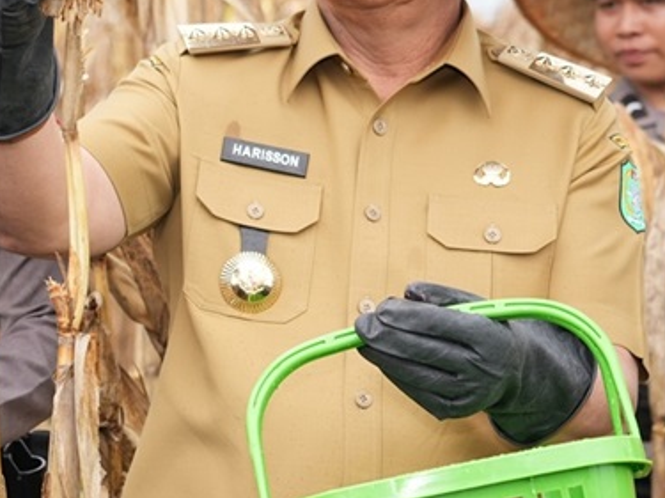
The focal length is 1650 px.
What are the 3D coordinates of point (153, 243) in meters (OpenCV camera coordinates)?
(-0.25, -0.01, 2.28)

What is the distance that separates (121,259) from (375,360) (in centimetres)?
82

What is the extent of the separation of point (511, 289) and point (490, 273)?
32mm

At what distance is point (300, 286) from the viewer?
194cm

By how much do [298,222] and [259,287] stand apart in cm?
9

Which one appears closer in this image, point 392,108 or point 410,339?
point 410,339

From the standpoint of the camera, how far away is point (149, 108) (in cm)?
198

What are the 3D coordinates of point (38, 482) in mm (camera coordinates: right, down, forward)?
(-397, 316, 2233)

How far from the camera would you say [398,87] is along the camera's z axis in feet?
6.68

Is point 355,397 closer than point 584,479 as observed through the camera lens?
No

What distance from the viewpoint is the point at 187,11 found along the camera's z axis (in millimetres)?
2833

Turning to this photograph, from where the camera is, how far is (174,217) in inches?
81.0

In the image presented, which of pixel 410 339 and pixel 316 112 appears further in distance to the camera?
pixel 316 112

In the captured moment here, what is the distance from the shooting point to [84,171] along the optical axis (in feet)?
5.84

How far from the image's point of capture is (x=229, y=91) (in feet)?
6.67

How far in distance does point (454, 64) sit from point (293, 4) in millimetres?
2230

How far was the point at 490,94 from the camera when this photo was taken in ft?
6.76

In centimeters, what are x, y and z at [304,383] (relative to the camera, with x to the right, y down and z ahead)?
(-3, 15, 190)

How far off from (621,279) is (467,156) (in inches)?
9.2

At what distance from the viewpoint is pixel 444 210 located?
6.42ft

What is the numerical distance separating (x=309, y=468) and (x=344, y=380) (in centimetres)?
11
